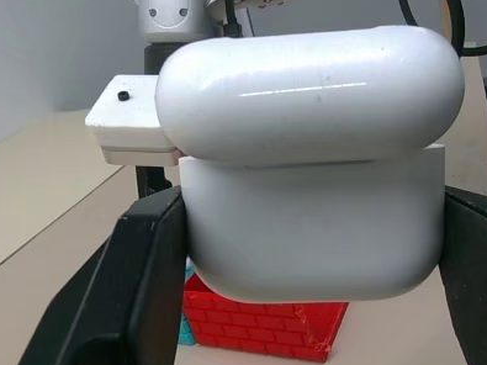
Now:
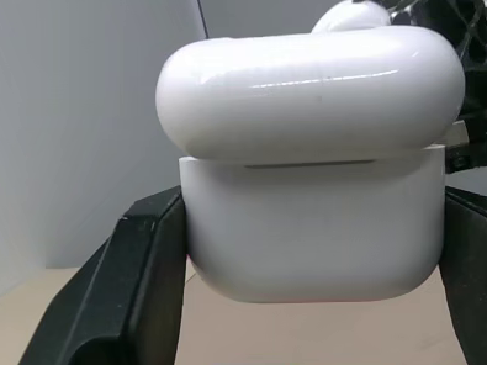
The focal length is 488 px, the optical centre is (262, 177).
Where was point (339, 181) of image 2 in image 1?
moved
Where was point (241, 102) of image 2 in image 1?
moved
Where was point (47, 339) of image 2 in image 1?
on the gripper
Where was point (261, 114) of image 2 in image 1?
moved
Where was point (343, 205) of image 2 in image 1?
moved
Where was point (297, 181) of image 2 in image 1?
moved
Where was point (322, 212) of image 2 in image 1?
moved
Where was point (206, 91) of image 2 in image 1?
moved
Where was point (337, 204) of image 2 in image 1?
moved
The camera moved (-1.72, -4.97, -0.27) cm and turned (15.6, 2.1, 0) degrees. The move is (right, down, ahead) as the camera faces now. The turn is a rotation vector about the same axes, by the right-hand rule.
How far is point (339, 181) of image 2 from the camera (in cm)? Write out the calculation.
Match in image 1: it moved, so can't triangulate
Estimated depth ≈ 8.6 cm
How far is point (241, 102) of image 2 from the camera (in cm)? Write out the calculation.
Match in image 1: it moved, so can't triangulate
Estimated depth ≈ 7.2 cm
